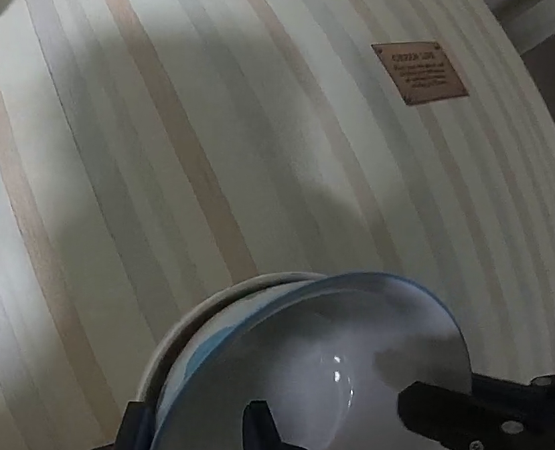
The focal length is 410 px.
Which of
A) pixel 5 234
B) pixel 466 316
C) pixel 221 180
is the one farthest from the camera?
pixel 466 316

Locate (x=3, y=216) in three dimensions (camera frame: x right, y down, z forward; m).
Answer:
(-0.123, -0.009, 0.161)

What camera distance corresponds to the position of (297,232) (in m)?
0.210

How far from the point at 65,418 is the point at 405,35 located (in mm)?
321

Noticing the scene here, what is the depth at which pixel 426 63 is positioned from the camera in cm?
27.7

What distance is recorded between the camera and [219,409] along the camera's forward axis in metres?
0.150

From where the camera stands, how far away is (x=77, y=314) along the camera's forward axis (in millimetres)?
164

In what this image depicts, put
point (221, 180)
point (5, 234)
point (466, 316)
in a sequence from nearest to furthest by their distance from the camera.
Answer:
point (5, 234) → point (221, 180) → point (466, 316)

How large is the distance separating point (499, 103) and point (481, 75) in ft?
0.086

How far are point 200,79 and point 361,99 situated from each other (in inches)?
3.82

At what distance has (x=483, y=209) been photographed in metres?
0.266

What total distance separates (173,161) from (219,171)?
0.075 feet

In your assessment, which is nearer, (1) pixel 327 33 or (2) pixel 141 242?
(2) pixel 141 242

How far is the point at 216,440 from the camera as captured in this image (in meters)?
0.146

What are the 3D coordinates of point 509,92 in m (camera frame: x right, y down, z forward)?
(0.209, -0.124, 0.315)

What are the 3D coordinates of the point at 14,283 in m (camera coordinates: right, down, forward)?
(-0.116, 0.022, 0.157)

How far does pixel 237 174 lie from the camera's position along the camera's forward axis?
205 millimetres

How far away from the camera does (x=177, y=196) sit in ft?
0.630

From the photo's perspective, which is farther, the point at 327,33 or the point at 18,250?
the point at 327,33

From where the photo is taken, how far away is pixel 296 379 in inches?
6.53

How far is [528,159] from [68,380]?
36.3cm

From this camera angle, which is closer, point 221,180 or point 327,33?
point 221,180
